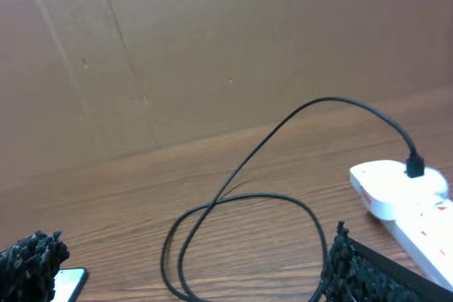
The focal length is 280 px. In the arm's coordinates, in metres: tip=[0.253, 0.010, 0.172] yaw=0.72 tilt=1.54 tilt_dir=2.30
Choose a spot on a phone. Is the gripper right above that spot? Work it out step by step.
Phone: at (70, 277)
Spot straight below the gripper: below the picture
Gap right in the picture ≈ -0.215 m
Gap up in the picture ≈ 0.171 m
Picture right, in the arm's axes = (cos(yaw), sin(yaw)) = (cos(0.72), sin(0.72)) = (0.752, 0.659)
Picture up, in the arm's axes = (-sin(yaw), cos(yaw)) = (-0.659, 0.752)
Move = gap right · picture right + gap up · picture up = -0.215 · (0.752, 0.659) + 0.171 · (-0.659, 0.752) = (-0.274, -0.013) m
New position = tip + move = (0.253, 0.010) + (-0.274, -0.013) = (-0.021, -0.003) m
Length of the move = √((-0.274)² + (-0.013)²) = 0.274 m
Lined up (within 0.02 m)? 0.274 ≥ 0.02, so no
